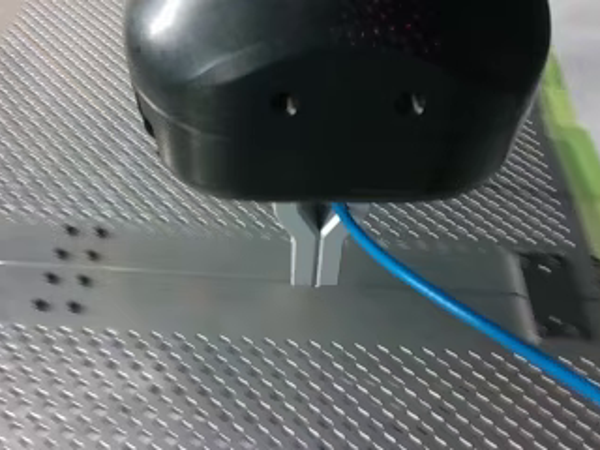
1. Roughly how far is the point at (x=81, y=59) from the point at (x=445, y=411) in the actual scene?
Approx. 63.6 cm.
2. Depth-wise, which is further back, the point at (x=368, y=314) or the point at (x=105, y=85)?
The point at (x=105, y=85).
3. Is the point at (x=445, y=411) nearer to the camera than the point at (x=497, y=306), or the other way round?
The point at (x=445, y=411).
